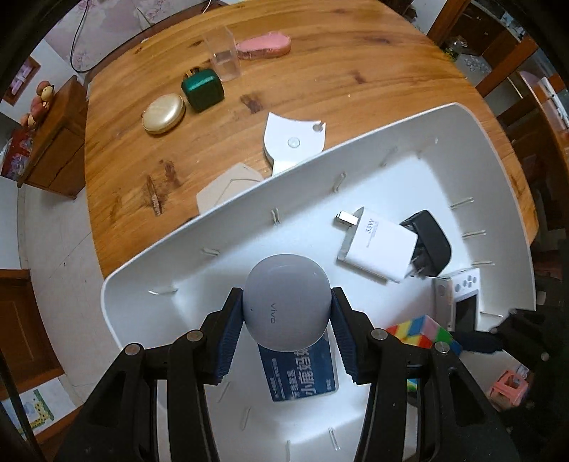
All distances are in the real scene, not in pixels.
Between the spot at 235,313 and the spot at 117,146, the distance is 25.1 centimetres.
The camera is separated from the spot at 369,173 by 18.3 centimetres.
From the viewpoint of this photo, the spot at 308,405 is 16.8 centimetres away.
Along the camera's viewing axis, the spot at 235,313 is 9.7 centimetres out.
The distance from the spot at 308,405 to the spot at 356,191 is 21.1 centimetres.
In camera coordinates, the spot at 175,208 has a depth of 18.4 centimetres.
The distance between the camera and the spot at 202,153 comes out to 19.0 centimetres.
